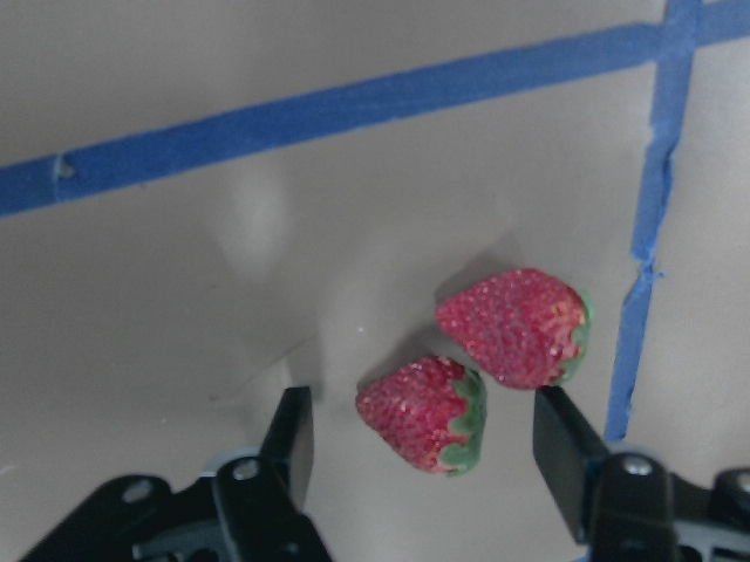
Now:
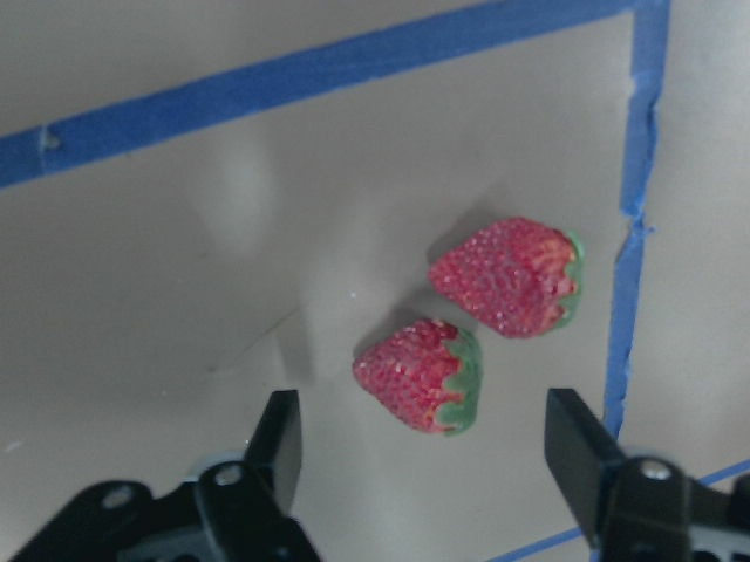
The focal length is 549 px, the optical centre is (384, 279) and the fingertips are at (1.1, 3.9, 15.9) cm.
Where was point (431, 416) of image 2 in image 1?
[435, 457]
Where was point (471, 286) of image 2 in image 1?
[477, 336]
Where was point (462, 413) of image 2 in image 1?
[466, 456]
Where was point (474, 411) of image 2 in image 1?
[477, 453]
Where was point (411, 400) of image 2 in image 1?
[415, 440]
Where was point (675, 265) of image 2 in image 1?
[682, 308]
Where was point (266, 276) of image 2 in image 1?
[275, 308]
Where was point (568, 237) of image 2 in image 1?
[580, 293]
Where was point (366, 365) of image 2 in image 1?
[370, 401]
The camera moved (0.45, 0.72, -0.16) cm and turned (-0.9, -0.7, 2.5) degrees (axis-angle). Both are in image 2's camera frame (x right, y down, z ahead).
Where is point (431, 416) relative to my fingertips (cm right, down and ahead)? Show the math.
In image 1: (435, 457)
Lens distortion: small
Corrected for the turn = (435, 457) rotated by (0.9, 0.7, -2.5) degrees = (449, 445)
Parallax in y = 445 - 416 = 29 px
Pixels from centre = 445 - 279 = 166 px
Depth = (focal length · move down - pixels from centre · move ahead) / parallax = (549 · 0.72 - 166 · (-0.16)) / 29 = (395.28 - (-26.56)) / 29 = 421.84 / 29 = 14.5 cm
Right of the camera = (x - centre x) · depth / focal length = (431 - 384) · 14.5 / 549 = 1.2 cm
Down from the camera = (y - centre y) · depth / focal length = (416 - 279) · 14.5 / 549 = 3.6 cm
Offset = (right, down, depth) - fingertips = (1.2, 3.6, 14.5) - (1.1, 3.9, 15.9) = (0.1, -0.3, -1.4) cm
Between the fingers? yes
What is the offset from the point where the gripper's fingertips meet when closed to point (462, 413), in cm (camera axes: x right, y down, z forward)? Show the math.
In image 1: (466, 456)
Lens distortion: small
Corrected for the turn = (466, 456) rotated by (0.9, 0.7, -2.5) degrees = (480, 443)
Parallax in y = 443 - 413 = 30 px
Pixels from centre = 443 - 279 = 164 px
Depth = (focal length · move down - pixels from centre · move ahead) / parallax = (549 · 0.72 - 164 · (-0.16)) / 30 = (395.28 - (-26.24)) / 30 = 421.52 / 30 = 14.1 cm
Right of the camera = (x - centre x) · depth / focal length = (462 - 384) · 14.1 / 549 = 2.0 cm
Down from the camera = (y - centre y) · depth / focal length = (413 - 279) · 14.1 / 549 = 3.4 cm
Offset = (right, down, depth) - fingertips = (2.0, 3.4, 14.1) - (1.1, 3.9, 15.9) = (0.9, -0.5, -1.8) cm
Between the fingers? yes
